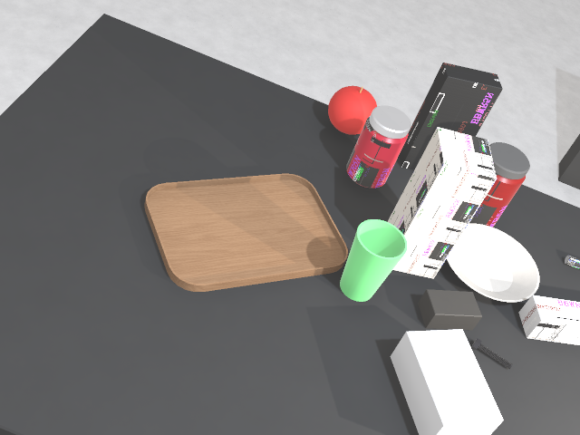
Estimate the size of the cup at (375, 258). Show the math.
Physical size ≈ 10.7 cm
Edge pixels: (361, 301), (387, 222)
Size in pixels = √((387 − 361)² + (301 − 222)²) = 83 px
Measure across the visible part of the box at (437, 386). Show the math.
Physical size ≈ 9.1 cm
Edge pixels: (406, 398), (480, 371)
Size in pixels = √((480 − 406)² + (398 − 371)²) = 79 px
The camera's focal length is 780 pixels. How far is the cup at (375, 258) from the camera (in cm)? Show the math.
Distance = focal length × physical size ÷ size in pixels = 780 × 10.7 ÷ 83 = 100.6 cm
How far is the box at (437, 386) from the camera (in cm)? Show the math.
Distance = focal length × physical size ÷ size in pixels = 780 × 9.1 ÷ 79 = 89.8 cm
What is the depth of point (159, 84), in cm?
119.2
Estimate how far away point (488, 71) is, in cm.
308.8
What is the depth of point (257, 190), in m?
1.083
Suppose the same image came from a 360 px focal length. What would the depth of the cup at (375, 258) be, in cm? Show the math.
Distance = focal length × physical size ÷ size in pixels = 360 × 10.7 ÷ 83 = 46.4 cm
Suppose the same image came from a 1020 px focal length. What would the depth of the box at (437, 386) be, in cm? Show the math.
Distance = focal length × physical size ÷ size in pixels = 1020 × 9.1 ÷ 79 = 117.5 cm
